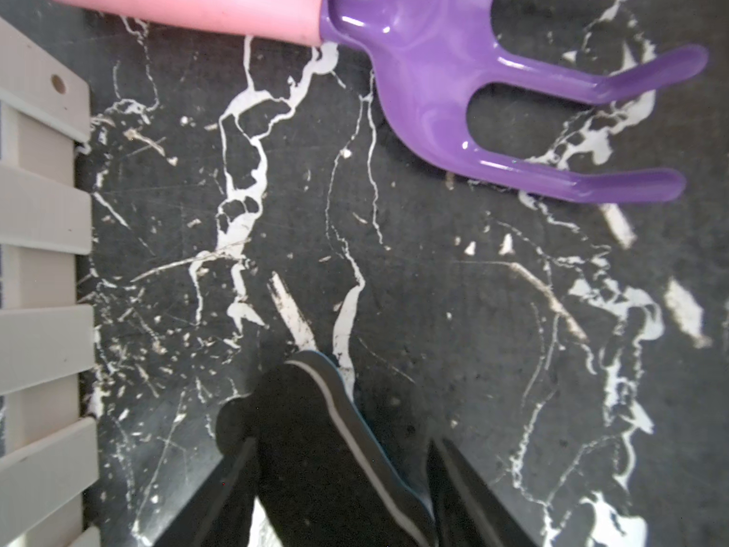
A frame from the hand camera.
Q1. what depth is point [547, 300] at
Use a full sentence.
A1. From the viewpoint of this photo, point [547, 300] is 11.2 centimetres away.

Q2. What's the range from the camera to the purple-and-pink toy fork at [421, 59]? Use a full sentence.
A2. The range from the camera to the purple-and-pink toy fork at [421, 59] is 10.3 centimetres.

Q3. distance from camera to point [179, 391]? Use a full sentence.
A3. The camera sees point [179, 391] at a depth of 11.1 centimetres.

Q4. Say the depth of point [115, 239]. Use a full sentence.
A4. Point [115, 239] has a depth from the camera of 11.3 centimetres.

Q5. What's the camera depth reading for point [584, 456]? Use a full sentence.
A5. The depth of point [584, 456] is 11.1 centimetres.

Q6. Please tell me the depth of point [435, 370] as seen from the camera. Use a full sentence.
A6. Measured from the camera, point [435, 370] is 11.1 centimetres away.

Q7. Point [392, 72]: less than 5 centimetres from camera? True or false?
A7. False.

